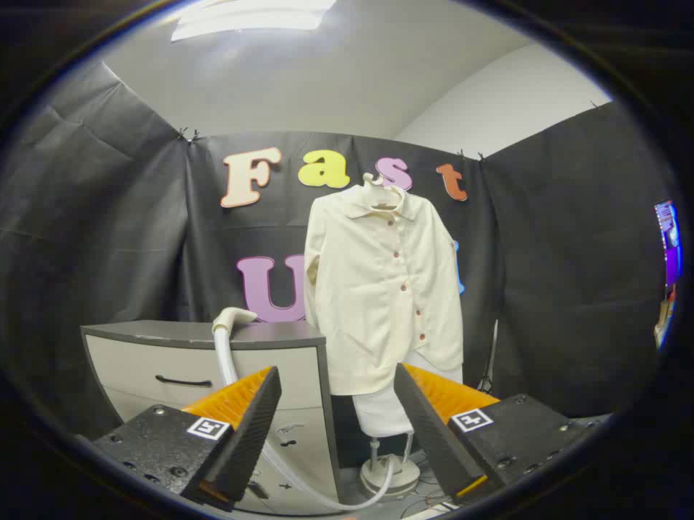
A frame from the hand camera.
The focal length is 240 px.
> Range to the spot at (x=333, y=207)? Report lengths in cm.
Approximately 66.4 centimeters
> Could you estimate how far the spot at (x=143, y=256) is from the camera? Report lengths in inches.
Approximately 24.4 inches
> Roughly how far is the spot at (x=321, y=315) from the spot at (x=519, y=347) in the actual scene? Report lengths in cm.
Approximately 114.6 centimeters
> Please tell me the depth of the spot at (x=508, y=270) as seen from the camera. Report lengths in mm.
Approximately 1131 millimeters
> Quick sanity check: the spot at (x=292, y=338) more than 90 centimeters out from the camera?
No
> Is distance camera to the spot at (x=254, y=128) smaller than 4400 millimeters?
Yes
